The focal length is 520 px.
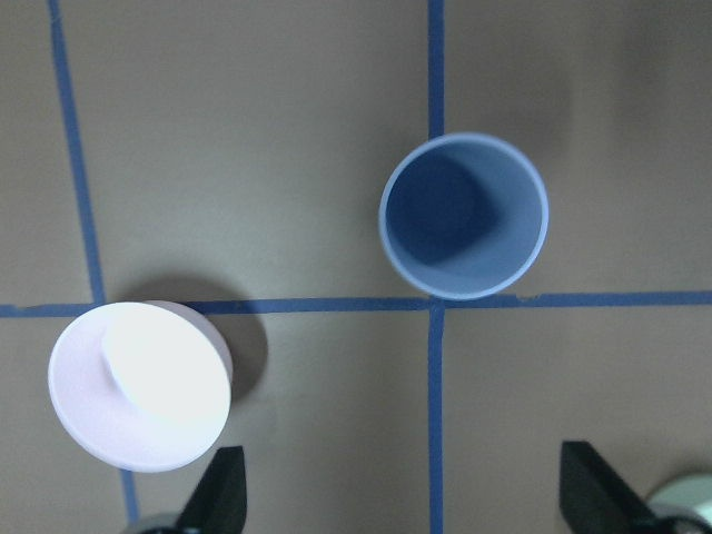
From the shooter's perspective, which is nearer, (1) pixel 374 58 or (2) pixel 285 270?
(1) pixel 374 58

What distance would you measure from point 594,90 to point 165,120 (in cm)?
27.3

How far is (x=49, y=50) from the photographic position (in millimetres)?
330

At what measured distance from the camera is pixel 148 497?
401 mm

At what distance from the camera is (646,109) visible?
0.320 metres

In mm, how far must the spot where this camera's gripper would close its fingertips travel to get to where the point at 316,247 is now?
207

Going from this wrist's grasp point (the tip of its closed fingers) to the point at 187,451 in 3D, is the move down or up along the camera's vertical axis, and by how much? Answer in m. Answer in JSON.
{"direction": "down", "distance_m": 0.065}

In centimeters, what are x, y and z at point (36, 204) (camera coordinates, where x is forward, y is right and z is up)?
(35.3, -22.1, 4.5)

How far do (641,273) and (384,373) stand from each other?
0.186 metres

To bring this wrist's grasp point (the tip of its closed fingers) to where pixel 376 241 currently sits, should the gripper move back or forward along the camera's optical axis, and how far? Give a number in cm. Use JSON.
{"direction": "forward", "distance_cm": 18.7}

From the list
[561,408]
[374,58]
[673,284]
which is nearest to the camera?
[374,58]

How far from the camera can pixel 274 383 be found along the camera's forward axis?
0.372 meters

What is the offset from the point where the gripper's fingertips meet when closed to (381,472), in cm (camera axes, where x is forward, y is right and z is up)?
(22.5, 0.4, -9.4)

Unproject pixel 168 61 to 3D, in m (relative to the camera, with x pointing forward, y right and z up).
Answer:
(0.328, -0.121, 0.132)

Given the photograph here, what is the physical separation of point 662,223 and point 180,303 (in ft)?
1.077

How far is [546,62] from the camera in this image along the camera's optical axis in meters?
0.317

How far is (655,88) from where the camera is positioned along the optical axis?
317mm

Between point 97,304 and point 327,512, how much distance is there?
0.231m

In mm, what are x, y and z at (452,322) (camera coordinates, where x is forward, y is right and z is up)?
(357, 64, -37)

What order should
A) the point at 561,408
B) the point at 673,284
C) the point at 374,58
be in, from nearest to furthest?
1. the point at 374,58
2. the point at 673,284
3. the point at 561,408

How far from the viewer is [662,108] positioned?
0.320 m

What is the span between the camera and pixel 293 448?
38.4 centimetres

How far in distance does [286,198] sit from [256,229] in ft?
0.098

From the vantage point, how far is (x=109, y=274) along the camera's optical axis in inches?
14.22

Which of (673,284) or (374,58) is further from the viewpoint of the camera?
(673,284)

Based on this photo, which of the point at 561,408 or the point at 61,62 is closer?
the point at 61,62

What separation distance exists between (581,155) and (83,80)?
323mm
